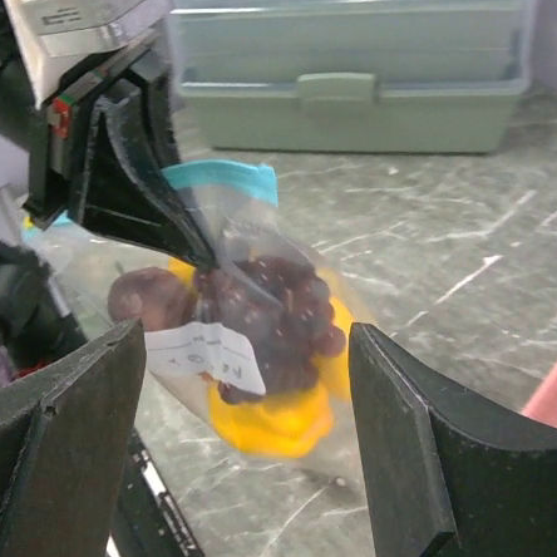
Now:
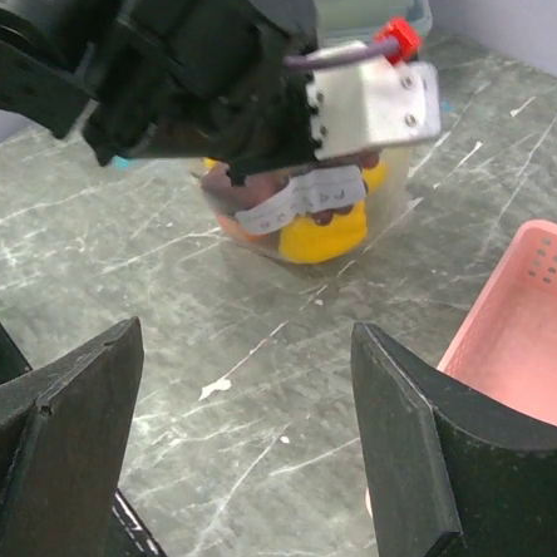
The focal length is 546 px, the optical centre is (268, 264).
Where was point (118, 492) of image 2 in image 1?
[176, 507]
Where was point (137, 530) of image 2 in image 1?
[191, 548]
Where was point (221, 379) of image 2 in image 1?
hidden
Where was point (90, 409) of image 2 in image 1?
on the gripper
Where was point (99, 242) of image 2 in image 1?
hidden
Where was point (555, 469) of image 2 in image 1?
on the gripper
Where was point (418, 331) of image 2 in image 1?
[483, 392]
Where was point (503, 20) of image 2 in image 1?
out of view
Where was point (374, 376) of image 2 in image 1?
on the gripper
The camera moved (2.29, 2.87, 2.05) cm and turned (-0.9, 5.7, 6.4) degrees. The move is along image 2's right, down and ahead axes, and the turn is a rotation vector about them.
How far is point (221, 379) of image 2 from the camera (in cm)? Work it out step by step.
In image 1: hidden, so can't triangulate
Depth ≈ 52.1 cm
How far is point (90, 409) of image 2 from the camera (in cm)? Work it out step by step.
In image 1: it moves with the camera, so can't triangulate
Depth ≈ 10.6 cm
